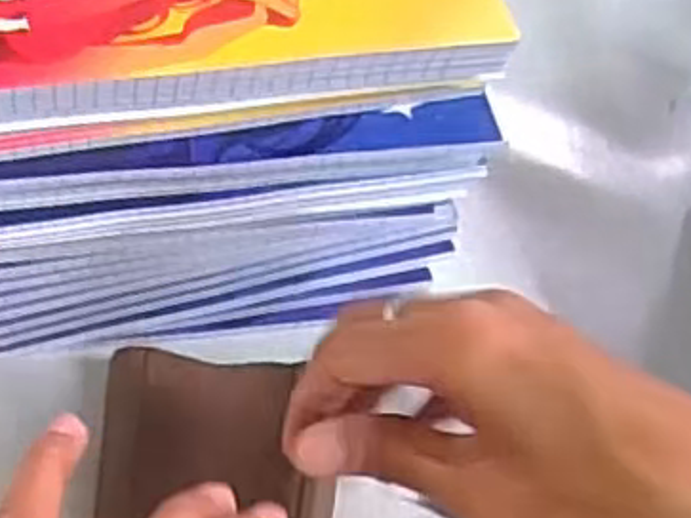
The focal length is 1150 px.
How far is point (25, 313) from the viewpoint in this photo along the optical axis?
431 millimetres

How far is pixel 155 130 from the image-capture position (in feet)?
1.204

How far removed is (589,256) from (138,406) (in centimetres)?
21.1

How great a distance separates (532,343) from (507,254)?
0.212m

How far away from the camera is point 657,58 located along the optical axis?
0.590 meters

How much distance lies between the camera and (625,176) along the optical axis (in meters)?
0.551

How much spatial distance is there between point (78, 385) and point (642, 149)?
28.5 cm

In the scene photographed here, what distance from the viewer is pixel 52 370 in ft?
1.483

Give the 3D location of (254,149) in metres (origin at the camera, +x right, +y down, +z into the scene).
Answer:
(-0.031, -0.037, 0.385)

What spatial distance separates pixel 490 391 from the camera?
0.996ft

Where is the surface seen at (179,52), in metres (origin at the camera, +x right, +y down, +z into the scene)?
(-0.051, -0.064, 0.350)

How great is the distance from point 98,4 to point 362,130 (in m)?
0.101

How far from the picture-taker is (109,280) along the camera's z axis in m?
0.433

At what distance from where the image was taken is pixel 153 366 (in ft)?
1.438

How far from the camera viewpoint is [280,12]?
0.362 metres

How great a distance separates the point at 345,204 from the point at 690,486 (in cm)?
18.4

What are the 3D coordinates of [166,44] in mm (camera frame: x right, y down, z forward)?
(-55, -66, 349)
